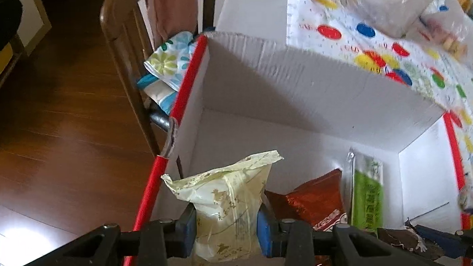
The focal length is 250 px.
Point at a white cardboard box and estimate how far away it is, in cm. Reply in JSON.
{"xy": [259, 95], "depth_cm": 25.7}
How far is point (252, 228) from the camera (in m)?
0.13
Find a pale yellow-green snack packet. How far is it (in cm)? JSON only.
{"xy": [224, 195], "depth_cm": 13.0}
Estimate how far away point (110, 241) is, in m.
0.08
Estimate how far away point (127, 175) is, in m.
1.01
